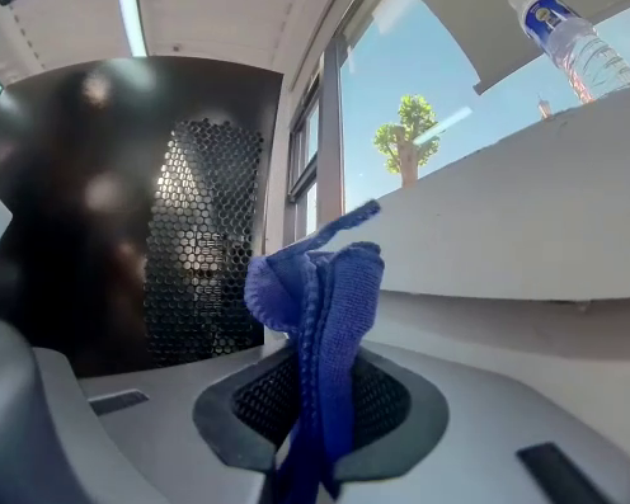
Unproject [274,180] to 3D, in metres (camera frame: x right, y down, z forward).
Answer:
(-0.436, -0.762, 1.952)

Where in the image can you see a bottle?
(573,41)

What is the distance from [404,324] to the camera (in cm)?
19.5

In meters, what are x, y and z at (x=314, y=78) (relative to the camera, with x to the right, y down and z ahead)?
(-0.022, -1.526, 1.304)

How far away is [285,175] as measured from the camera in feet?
6.541

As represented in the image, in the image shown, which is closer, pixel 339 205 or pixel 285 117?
pixel 339 205

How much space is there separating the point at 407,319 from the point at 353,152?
3.384 ft

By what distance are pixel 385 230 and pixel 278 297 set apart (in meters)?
0.134

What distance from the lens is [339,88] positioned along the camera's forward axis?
1105 millimetres

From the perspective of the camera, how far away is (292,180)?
76.27 inches

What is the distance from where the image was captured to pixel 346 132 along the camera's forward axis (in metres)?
1.062

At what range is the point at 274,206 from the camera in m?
1.951

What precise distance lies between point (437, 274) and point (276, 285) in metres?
0.119

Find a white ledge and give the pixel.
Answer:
(548,208)

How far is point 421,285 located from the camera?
14.6 cm

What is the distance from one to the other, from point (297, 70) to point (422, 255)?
2.709 m

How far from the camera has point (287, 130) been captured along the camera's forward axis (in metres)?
2.020
